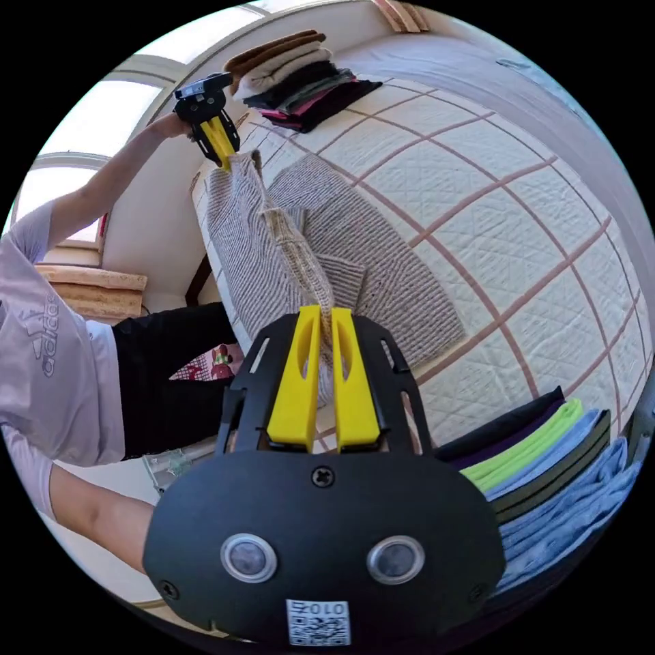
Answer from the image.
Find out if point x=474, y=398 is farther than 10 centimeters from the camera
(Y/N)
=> Y
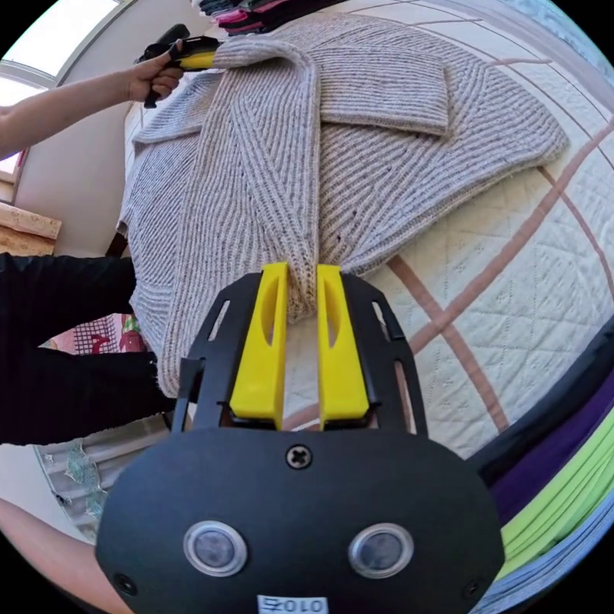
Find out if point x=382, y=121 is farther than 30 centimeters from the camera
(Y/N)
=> N
